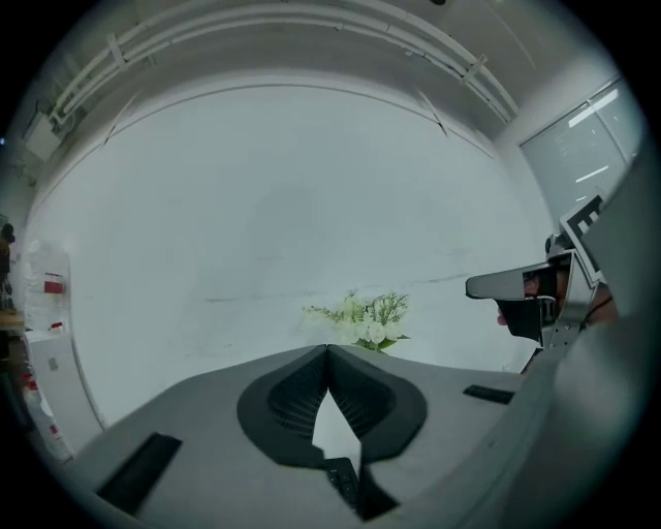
Which one is closer to the lens, the spot at pixel (450, 255) or the spot at pixel (335, 273), in this image?
1) the spot at pixel (450, 255)
2) the spot at pixel (335, 273)
2)
The spot at pixel (196, 180) is how far from the camera?
1) 64 centimetres
2) 45 centimetres
3) 91 centimetres
2)
Find the depth of the spot at pixel (431, 277).
1) 57 centimetres
2) 125 centimetres
3) 26 centimetres
4) 274 centimetres
1)
